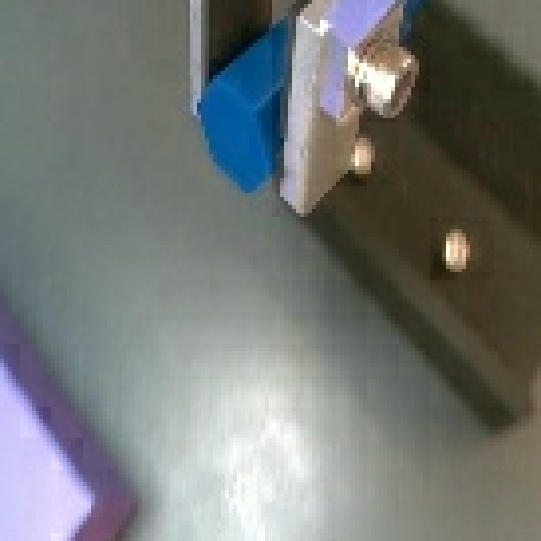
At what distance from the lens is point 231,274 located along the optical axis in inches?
11.20

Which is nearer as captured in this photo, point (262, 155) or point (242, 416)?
point (262, 155)

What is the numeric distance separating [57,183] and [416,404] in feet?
0.62

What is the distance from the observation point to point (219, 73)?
146 mm

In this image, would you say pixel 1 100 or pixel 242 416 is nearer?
pixel 242 416

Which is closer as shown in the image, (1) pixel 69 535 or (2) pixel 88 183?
(1) pixel 69 535

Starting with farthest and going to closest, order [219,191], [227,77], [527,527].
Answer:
[219,191]
[527,527]
[227,77]

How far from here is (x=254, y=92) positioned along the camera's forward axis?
0.14 metres

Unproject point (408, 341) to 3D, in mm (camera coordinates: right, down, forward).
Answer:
(58, 23, 269)

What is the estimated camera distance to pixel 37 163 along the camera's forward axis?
1.013 ft

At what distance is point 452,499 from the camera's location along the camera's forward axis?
255mm

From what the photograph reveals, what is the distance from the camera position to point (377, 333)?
0.889 feet

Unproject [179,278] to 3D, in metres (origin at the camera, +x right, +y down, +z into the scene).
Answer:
(-0.043, 0.003, 0.287)

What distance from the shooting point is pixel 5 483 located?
0.730ft

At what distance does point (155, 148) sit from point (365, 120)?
10.1 centimetres

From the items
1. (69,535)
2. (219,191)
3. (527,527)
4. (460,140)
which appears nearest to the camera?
(69,535)

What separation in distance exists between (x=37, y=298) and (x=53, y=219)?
0.101ft

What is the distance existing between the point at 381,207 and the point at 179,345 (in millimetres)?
101

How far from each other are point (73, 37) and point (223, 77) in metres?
0.21

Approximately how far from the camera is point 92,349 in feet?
0.94

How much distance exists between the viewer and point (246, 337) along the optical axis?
278 mm

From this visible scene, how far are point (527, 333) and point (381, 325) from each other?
0.190 ft

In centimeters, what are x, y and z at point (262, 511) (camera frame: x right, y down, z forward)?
(-0.4, 7.6, 26.2)
